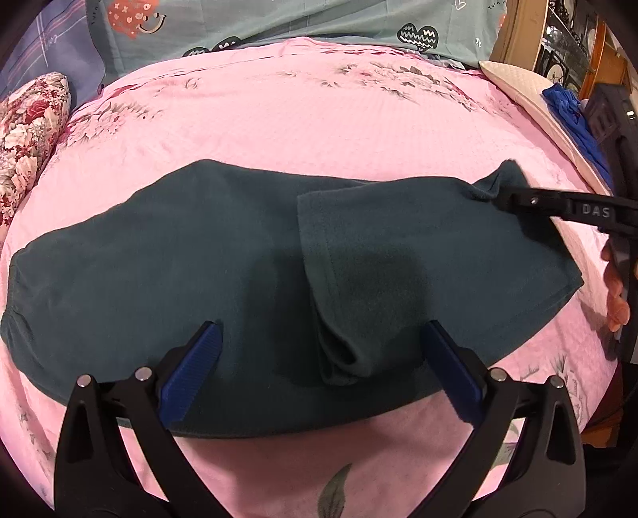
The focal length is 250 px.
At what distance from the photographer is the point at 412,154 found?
0.700ft

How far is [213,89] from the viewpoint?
0.29 m

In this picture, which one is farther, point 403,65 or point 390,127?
point 403,65

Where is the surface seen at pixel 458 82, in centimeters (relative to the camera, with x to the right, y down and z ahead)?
(36.1, -44.1, 43.9)

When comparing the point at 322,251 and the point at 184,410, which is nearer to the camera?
the point at 184,410

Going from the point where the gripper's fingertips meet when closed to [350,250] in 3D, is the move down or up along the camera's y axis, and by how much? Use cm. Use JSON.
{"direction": "up", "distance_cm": 3.6}

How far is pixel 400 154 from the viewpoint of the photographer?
21.1 cm

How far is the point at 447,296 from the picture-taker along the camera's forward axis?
120 mm

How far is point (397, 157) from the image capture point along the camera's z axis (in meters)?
0.21

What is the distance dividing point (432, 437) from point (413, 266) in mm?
92

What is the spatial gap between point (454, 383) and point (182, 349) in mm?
104

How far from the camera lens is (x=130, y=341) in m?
0.10

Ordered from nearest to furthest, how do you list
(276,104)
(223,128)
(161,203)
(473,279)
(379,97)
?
(473,279) → (161,203) → (223,128) → (276,104) → (379,97)

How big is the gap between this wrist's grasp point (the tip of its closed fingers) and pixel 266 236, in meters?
0.06

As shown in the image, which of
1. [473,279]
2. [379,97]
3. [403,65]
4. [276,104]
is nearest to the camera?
[473,279]

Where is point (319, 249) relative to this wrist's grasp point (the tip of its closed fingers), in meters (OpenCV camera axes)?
(0.001, -0.037, 0.000)

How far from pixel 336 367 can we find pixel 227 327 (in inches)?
2.22

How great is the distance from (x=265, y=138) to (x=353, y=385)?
0.22 m

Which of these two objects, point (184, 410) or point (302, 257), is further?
point (302, 257)

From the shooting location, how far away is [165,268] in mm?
126

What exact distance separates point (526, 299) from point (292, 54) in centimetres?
54.0

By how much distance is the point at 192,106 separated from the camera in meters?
0.26

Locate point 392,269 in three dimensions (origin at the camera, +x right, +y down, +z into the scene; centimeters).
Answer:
(3.9, 0.8, 12.5)

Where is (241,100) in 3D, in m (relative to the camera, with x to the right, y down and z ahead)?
(-0.101, -0.200, 0.264)

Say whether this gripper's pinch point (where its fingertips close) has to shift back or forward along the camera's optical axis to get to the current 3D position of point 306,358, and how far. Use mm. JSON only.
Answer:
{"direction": "back", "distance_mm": 24}

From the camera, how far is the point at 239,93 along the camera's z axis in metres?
0.28

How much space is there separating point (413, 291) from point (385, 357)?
38 millimetres
